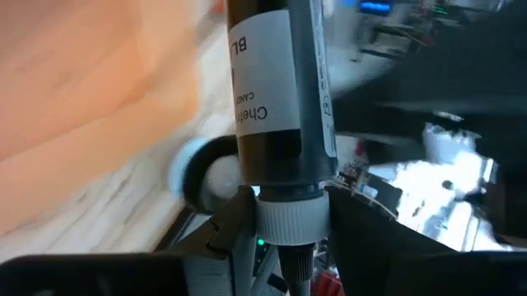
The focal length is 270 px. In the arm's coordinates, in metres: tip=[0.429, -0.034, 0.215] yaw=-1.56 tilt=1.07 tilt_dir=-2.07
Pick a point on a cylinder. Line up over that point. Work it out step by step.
Cylinder: at (281, 85)
Spot straight below the gripper: (10, 52)
Offset right in the picture ~ 0.006 m
Offset up in the picture ~ 0.044 m, after correcting for the viewing angle (in raw pixels, the point is below the landing spot)
Picture right, in the arm's axes = (cos(yaw), sin(yaw)) = (cos(-1.56), sin(-1.56)) = (0.011, -1.000)
Picture up, in the arm's axes = (-sin(yaw), cos(yaw)) = (1.000, 0.011)
Move = offset right * picture right + offset up * picture up = 0.006 * (0.011, -1.000) + 0.044 * (1.000, 0.011) = (0.044, -0.006) m
Goal = tip + move = (0.429, -0.034) + (0.044, -0.006) = (0.473, -0.040) m
Length of the move = sqrt(0.044**2 + (-0.006)**2) = 0.044 m
Lined up before moving (within 0.02 m)? 0.044 >= 0.02, so no
